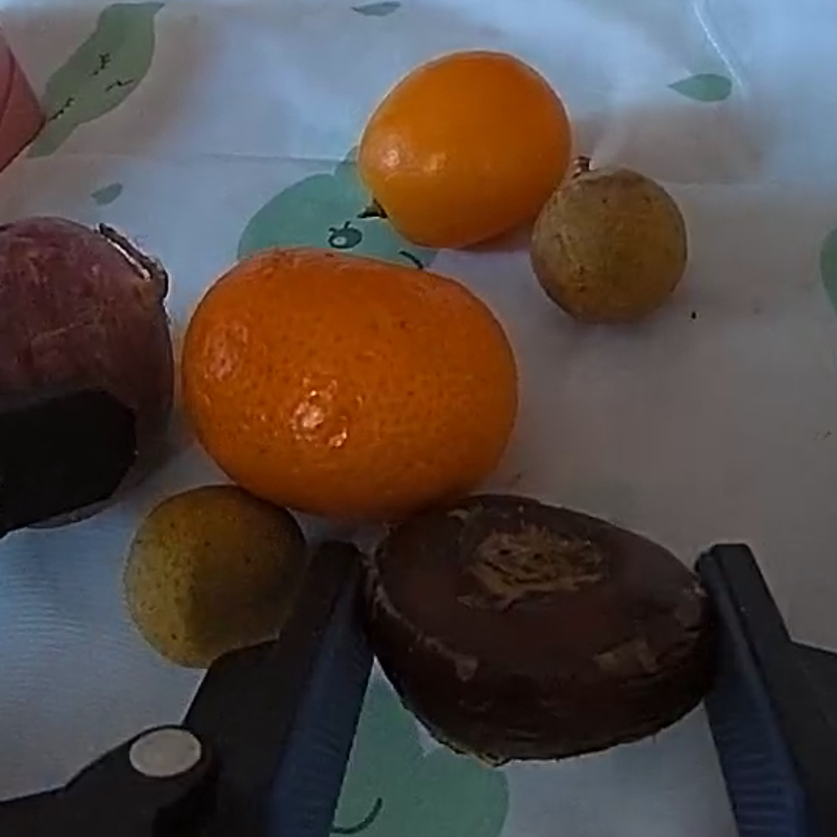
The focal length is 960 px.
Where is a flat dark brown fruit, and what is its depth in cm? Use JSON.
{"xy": [536, 627], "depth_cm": 9.9}
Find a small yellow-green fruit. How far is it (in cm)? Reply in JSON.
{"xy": [214, 575], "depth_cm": 12.1}
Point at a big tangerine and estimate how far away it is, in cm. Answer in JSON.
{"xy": [349, 382], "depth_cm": 11.8}
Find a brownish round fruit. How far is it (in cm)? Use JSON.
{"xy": [608, 247], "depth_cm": 15.3}
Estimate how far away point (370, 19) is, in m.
0.254
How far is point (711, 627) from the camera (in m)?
0.102
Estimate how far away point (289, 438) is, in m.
0.119
